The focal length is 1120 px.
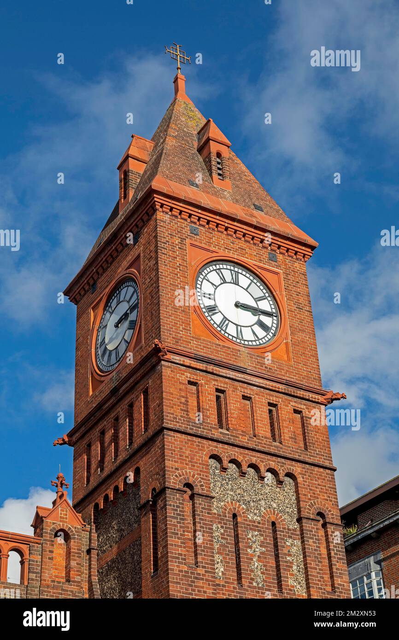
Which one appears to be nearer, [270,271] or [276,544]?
[276,544]

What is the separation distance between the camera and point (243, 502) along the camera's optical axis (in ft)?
109

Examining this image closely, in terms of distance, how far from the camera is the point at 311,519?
34219mm

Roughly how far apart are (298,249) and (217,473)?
10.9 meters

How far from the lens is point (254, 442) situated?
114ft

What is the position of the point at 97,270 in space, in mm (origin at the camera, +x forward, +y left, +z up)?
(41000, 3729, 1827)

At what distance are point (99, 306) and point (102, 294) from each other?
45cm

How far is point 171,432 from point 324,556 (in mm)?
6063

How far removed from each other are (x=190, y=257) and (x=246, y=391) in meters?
5.03

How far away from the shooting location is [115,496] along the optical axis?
34.7 metres

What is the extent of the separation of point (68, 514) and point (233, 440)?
18.9 feet

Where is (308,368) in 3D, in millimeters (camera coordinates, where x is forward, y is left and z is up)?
(37844, -3675, -1640)

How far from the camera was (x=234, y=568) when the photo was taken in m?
31.8

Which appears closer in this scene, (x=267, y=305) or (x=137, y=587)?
(x=137, y=587)

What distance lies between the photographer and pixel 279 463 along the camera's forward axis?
114ft

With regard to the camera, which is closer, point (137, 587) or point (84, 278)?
point (137, 587)

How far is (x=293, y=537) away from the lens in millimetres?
33656

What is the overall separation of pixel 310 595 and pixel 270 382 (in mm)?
7055

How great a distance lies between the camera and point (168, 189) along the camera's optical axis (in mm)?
38156

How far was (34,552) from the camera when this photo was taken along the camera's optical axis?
1175 inches

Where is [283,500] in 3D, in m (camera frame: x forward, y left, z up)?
(34.16, -2.56, -5.49)
